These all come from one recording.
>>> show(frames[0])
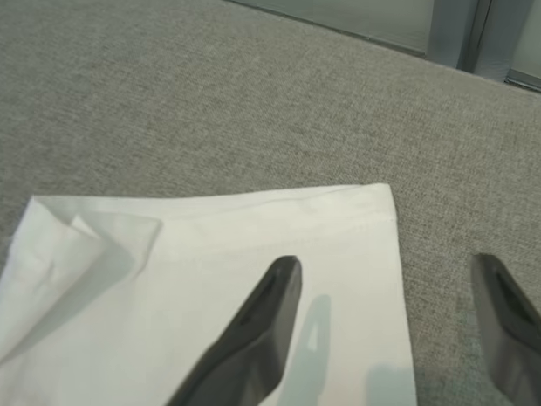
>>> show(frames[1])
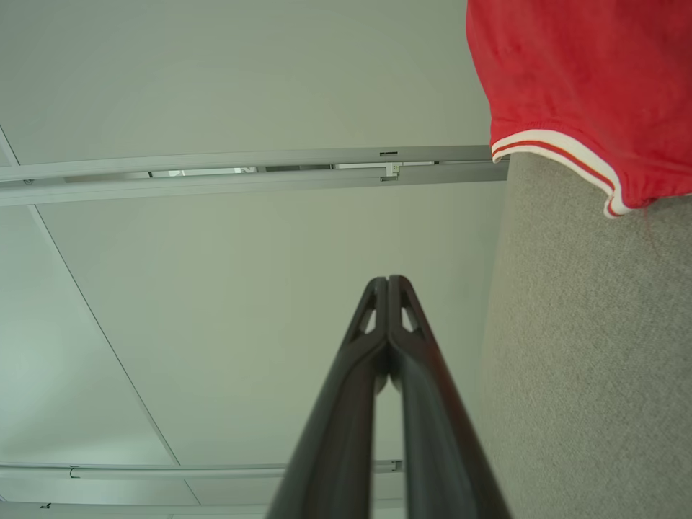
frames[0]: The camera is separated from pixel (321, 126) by 161 millimeters.
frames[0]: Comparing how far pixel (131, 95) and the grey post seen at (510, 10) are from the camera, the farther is the grey post seen at (510, 10).
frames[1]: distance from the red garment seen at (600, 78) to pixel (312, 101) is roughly 465 millimeters
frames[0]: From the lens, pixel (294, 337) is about 122 millimeters away.
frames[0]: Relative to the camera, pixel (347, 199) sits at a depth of 141 millimeters.
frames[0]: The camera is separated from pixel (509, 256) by 123 millimeters.
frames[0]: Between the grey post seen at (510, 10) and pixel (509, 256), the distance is 349 millimeters.
